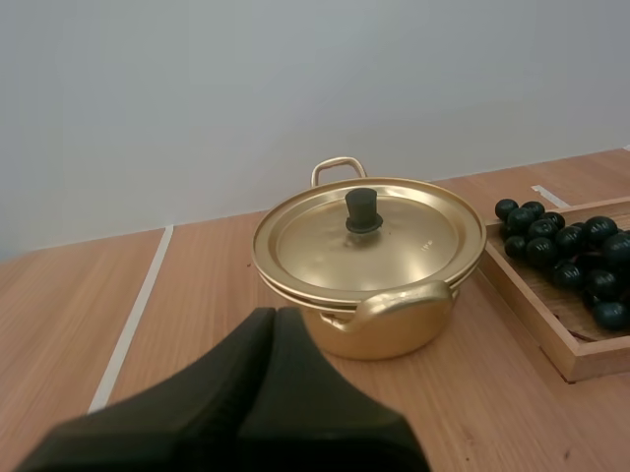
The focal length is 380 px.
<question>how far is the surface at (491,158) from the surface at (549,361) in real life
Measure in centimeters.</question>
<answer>31.6 centimeters</answer>
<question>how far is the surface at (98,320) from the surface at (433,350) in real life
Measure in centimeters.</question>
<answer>29.8 centimeters</answer>
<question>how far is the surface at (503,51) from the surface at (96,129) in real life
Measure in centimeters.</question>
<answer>46.5 centimeters</answer>
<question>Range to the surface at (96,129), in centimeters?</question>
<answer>42.1 centimeters</answer>
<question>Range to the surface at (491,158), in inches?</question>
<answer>19.7 inches</answer>
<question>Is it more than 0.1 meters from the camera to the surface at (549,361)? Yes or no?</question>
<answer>yes</answer>
